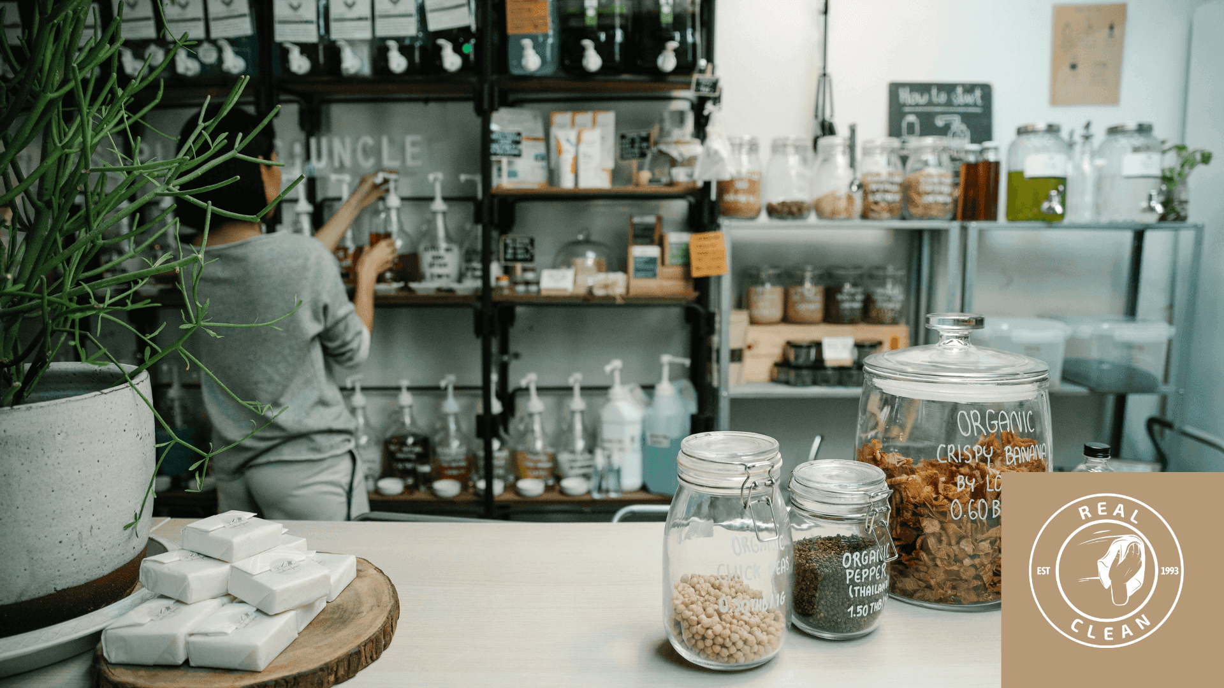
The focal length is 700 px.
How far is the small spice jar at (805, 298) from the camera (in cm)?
240.0
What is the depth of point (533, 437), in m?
2.465
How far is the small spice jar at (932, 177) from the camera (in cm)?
224.4
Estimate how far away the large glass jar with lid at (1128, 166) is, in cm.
231.4
